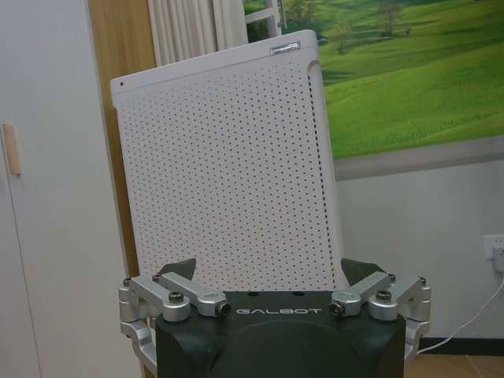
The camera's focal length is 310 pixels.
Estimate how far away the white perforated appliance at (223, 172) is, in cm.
81.7
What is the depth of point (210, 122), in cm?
76.5
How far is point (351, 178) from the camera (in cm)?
118.5
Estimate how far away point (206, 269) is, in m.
0.799
